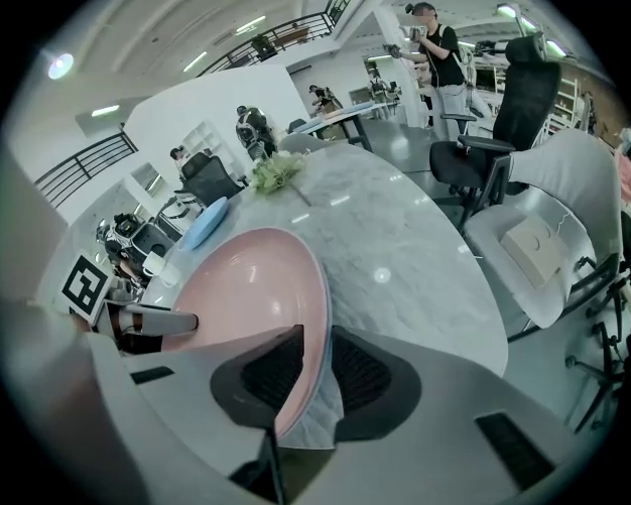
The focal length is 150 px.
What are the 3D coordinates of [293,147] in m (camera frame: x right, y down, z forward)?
(-0.120, -0.575, 0.734)

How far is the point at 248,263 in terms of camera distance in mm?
178

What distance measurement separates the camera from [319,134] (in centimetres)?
96.9

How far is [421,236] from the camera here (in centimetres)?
14.0

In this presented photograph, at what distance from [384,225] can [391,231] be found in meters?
0.01

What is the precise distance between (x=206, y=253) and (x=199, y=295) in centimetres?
22.5

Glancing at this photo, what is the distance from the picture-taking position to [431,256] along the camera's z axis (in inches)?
4.87

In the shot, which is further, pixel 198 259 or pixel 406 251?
pixel 198 259

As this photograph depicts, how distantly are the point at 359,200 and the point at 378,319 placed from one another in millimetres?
168

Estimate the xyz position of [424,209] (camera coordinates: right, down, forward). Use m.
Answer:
(0.132, -0.053, 0.157)

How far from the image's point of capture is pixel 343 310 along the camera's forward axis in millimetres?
133

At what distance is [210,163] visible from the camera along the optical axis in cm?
139.2

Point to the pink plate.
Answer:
(244, 286)

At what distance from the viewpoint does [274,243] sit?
0.536ft

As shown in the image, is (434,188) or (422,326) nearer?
(422,326)

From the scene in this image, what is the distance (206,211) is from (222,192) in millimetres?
1323

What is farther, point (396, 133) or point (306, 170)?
point (396, 133)

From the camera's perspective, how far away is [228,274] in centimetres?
18.4
